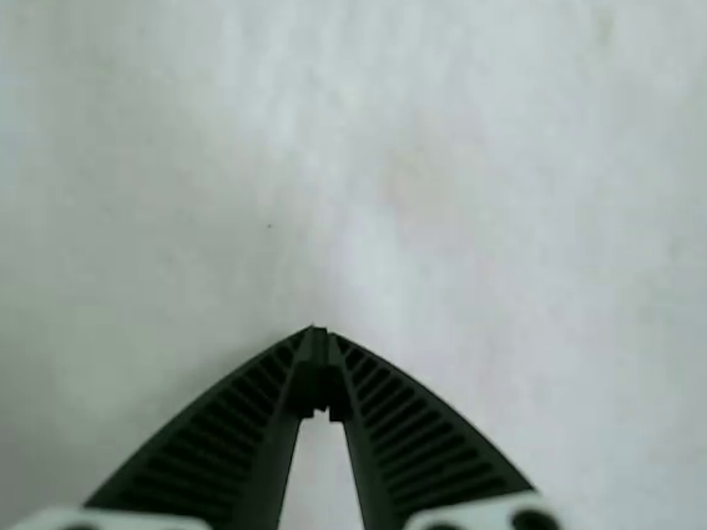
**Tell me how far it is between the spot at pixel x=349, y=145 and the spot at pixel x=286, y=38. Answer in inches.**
That's roughly 1.1 in.

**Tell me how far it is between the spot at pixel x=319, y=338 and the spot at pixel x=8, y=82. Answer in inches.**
That's roughly 3.8 in.

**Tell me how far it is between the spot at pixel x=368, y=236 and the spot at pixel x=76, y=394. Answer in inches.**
That's roughly 3.3 in.

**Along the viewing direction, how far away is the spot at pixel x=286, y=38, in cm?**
It's 12.9 cm away.

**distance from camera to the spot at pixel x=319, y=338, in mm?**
Close to 124 mm.

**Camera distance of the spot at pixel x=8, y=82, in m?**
0.136 m from the camera.

